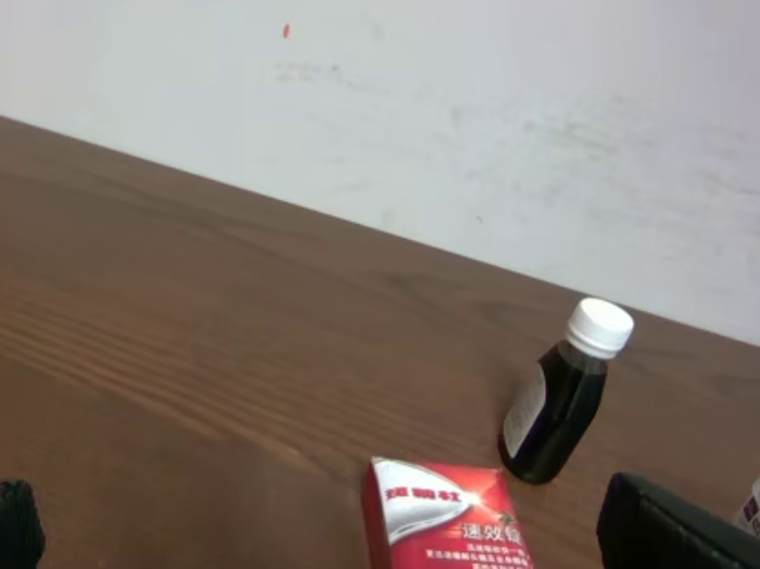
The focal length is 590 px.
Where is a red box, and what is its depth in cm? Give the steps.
Location: (450, 551)
Edge pixels: (370, 540), (522, 540)
Size in pixels = 522 - 370 = 152 px
True size: about 6.9 cm
Depth = focal length * true size / size in pixels = 590 * 6.9 / 152 = 26.8 cm
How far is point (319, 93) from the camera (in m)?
0.58
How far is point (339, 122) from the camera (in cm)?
58.4
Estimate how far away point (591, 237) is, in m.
0.57
